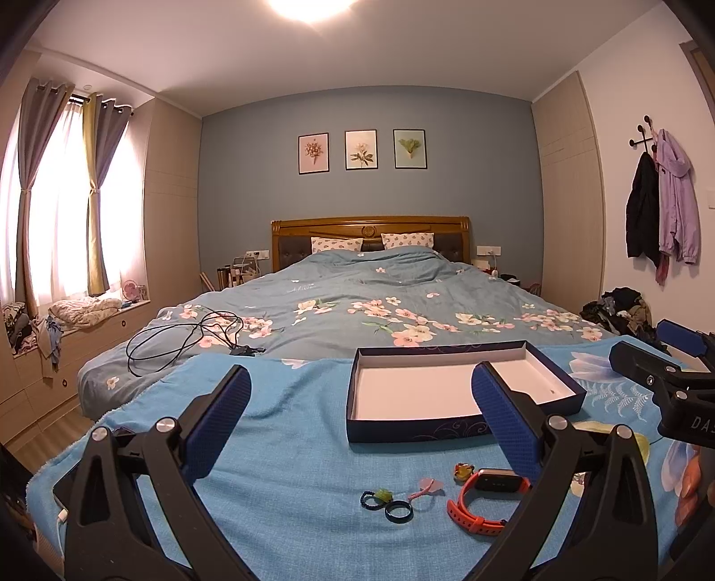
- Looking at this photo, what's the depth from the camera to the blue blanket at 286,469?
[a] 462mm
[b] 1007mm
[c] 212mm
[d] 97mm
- c
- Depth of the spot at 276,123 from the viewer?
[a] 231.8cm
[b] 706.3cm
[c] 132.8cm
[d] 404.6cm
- a
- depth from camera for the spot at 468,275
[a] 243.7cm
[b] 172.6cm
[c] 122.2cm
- b
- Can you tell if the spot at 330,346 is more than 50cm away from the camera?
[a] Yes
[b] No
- a
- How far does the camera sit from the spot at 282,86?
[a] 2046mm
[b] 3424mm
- a
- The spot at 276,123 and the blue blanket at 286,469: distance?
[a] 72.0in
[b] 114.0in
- b
